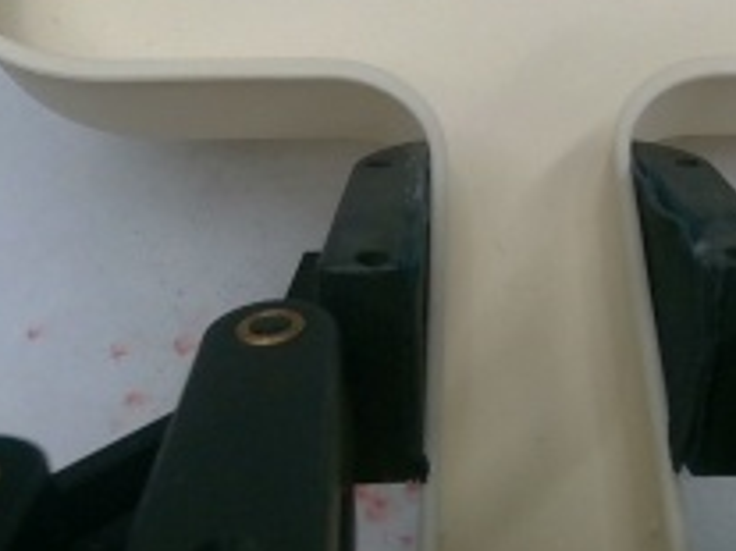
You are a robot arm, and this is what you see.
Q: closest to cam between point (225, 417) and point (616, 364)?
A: Point (225, 417)
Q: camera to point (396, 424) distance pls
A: 8.0 centimeters
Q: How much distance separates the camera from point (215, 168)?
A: 15.4 centimeters
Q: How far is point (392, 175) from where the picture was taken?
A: 9.5 centimeters
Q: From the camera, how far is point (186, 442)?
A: 6.3 centimeters
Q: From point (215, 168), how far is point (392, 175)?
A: 6.7 centimeters
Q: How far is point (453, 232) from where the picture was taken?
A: 10.9 centimeters
